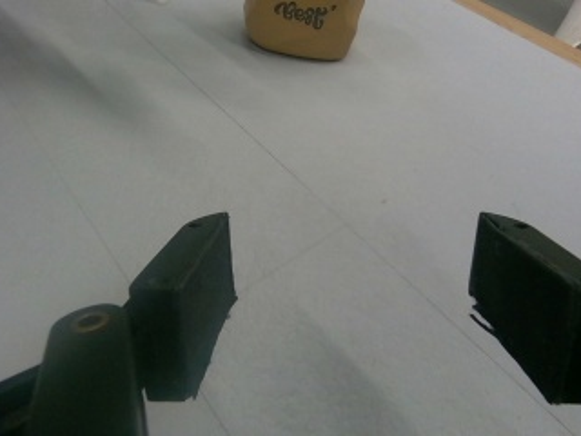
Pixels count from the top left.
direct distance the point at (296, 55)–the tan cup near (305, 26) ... 22 millimetres
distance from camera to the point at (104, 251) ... 166 millimetres
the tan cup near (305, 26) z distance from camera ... 258 millimetres
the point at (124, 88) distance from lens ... 239 millimetres
